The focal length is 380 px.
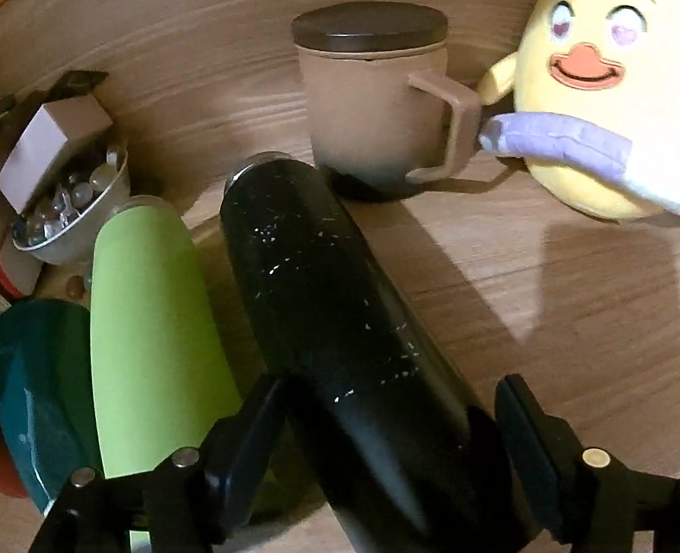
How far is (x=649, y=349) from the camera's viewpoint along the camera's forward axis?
6.31 inches

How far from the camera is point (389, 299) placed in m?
0.137

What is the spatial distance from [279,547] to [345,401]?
3.24 inches

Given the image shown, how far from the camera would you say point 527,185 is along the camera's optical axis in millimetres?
251

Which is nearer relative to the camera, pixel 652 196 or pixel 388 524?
pixel 388 524

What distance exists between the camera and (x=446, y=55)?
0.597ft

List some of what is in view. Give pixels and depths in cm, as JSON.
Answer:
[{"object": "green cup", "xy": [150, 330], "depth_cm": 13.6}, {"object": "yellow plush chick", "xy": [623, 99], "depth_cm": 14.2}, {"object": "black tumbler cup", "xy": [343, 330], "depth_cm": 12.8}, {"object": "brown lidded mug", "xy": [374, 99], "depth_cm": 18.6}]

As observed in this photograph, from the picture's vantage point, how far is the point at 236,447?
0.272 feet

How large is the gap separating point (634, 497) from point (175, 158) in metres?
0.339

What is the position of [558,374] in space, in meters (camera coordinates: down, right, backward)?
(0.049, 0.107, -0.163)

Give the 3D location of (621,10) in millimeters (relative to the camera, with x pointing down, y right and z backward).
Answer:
(-147, 143, -125)

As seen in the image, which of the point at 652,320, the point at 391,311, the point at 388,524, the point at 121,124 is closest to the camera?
the point at 388,524

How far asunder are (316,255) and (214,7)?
0.651 ft

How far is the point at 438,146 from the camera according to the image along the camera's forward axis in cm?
21.2

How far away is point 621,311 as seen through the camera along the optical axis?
0.178 meters

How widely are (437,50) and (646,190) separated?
130mm

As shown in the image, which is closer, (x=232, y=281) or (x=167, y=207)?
(x=167, y=207)

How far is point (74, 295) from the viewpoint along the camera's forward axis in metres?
0.228
